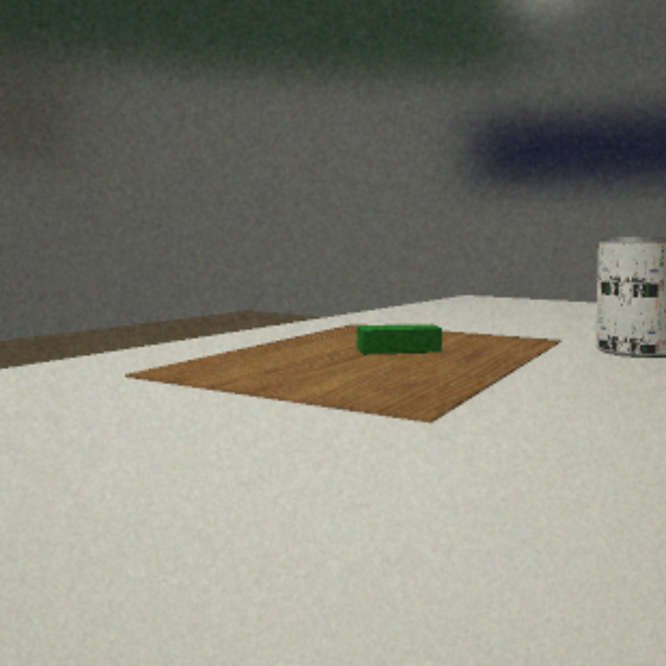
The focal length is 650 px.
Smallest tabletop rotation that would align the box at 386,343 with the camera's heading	80 degrees
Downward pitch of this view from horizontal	8 degrees
